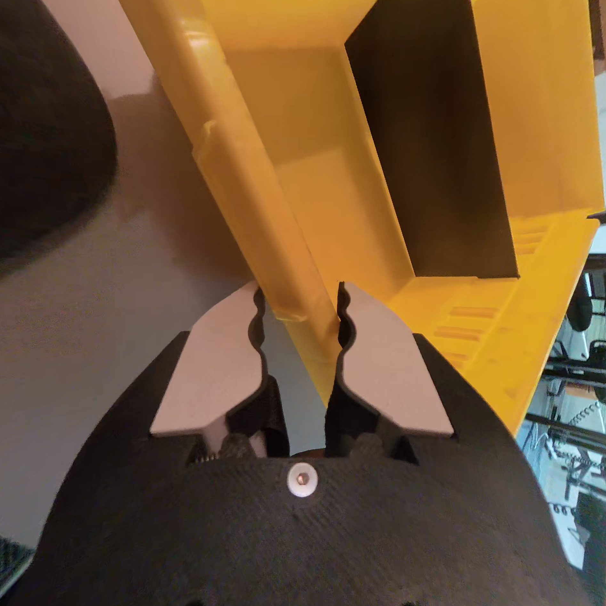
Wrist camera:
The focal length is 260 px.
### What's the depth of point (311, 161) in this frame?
169 mm.

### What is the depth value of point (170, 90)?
88 mm.

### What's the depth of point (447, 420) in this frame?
65 mm.

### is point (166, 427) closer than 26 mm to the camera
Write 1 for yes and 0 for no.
0

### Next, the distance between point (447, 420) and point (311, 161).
163 mm.

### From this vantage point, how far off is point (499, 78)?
221 mm.

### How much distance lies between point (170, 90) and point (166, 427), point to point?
106 mm.

